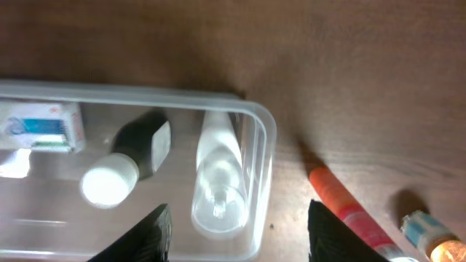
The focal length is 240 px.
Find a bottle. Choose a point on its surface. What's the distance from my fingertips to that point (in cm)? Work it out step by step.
Where the fingertips would meet: pixel (230, 217), depth ≈ 9.5 cm
Bottle: pixel (133, 160), depth ≈ 16.9 cm
Forward = object depth - fingertip depth = 16.9 - 9.5 = 7.4 cm
Right of the fingertips ≈ -7.0 cm
Down from the fingertips ≈ -1.3 cm
Straight-line distance = √(forward² + right² + down²) = √(7.4² + (-7.0)² + (-1.3)²) = 10.3 cm
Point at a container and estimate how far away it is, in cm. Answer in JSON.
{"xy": [54, 228], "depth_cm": 30.1}
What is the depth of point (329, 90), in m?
0.25
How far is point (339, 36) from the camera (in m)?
0.24
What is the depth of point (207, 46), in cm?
23.7
